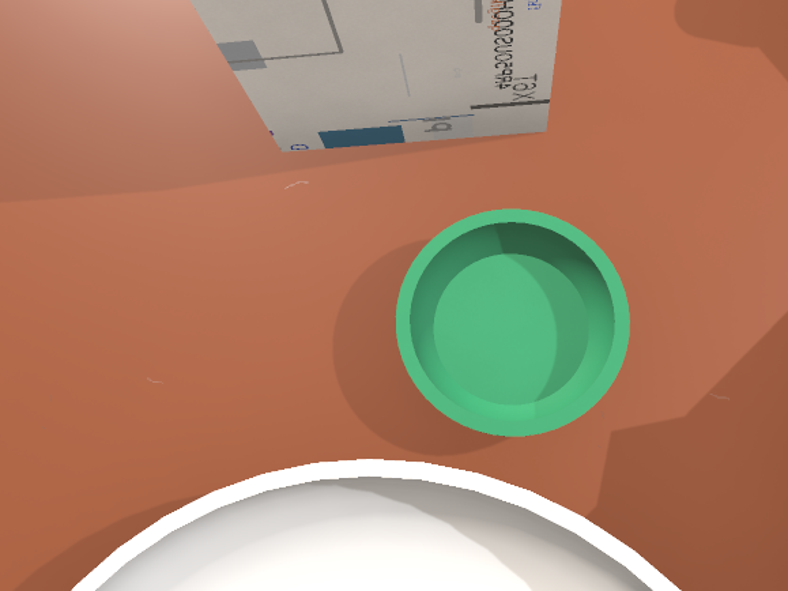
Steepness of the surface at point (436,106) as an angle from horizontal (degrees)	90
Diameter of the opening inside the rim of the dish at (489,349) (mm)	59
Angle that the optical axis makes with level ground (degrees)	75
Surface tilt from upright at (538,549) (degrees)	57
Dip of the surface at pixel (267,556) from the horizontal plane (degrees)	23
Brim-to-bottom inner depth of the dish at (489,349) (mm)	13
